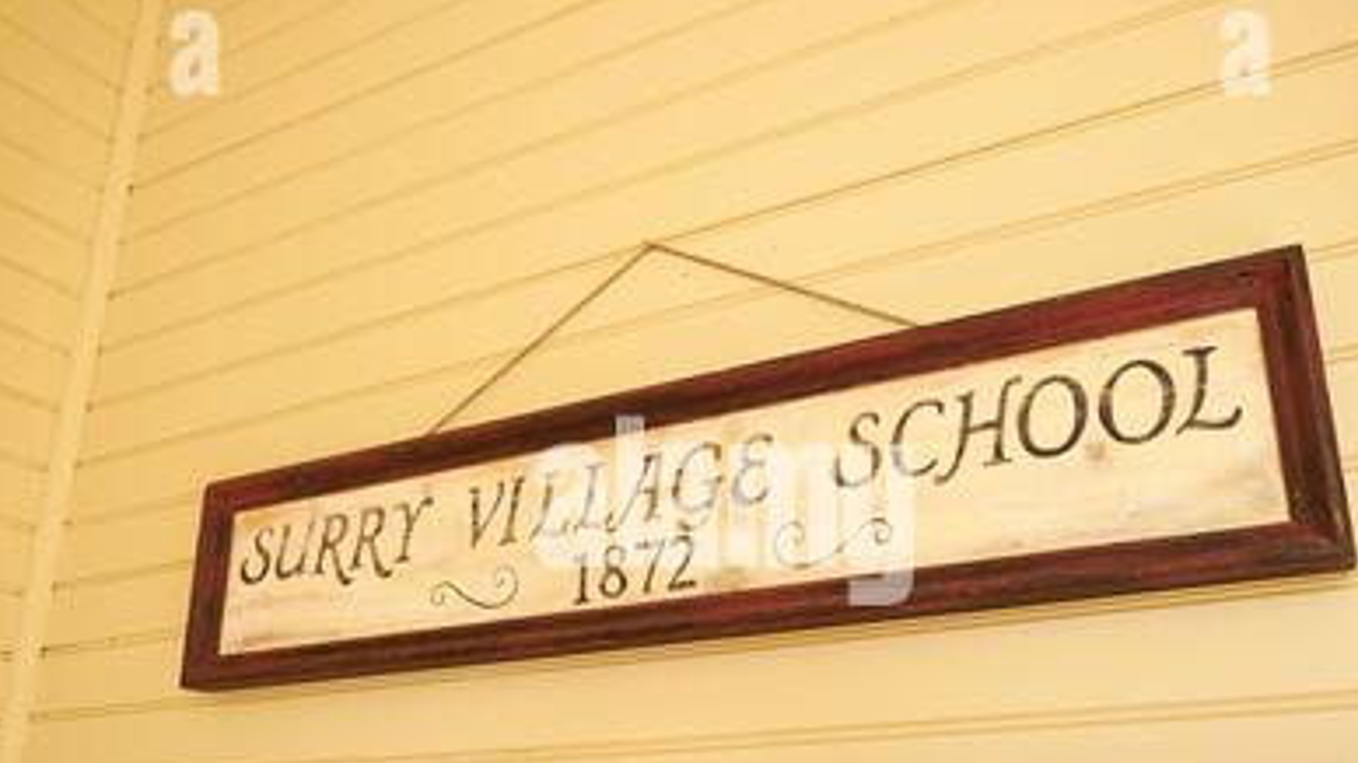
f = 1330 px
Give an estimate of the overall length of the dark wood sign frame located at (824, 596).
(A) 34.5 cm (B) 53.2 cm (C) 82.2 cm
(C)

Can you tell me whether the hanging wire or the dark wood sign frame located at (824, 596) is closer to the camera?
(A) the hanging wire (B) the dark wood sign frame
(B)

